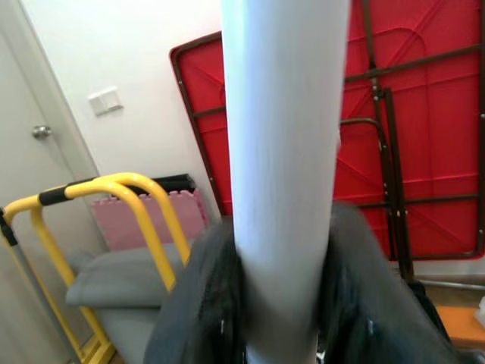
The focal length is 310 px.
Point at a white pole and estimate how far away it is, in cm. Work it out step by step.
Location: (283, 45)
Edge pixels: (231, 181), (333, 181)
Size in the image = 333 - 231 = 102 px
Actual size ≈ 2.2 cm
Depth = focal length × actual size / size in the image = 310 × 2.2 / 102 = 6.7 cm
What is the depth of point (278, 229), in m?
0.065
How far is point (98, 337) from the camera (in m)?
1.216
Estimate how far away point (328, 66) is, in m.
0.071
